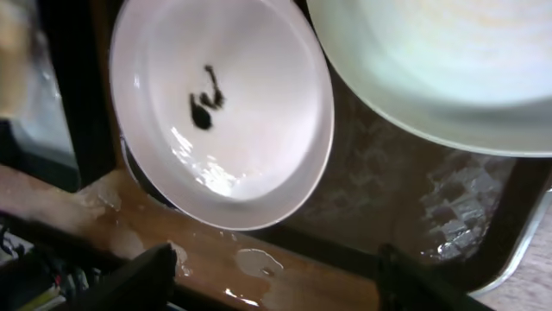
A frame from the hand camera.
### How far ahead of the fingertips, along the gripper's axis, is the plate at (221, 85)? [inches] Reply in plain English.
In the gripper's forward direction, the gap from the tips to the plate at (221, 85) measures 5.4 inches.

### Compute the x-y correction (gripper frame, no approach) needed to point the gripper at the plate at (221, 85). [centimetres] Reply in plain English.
The in-plane displacement from the gripper axis to the plate at (221, 85) amounts to 4.0 centimetres left and 3.1 centimetres up.

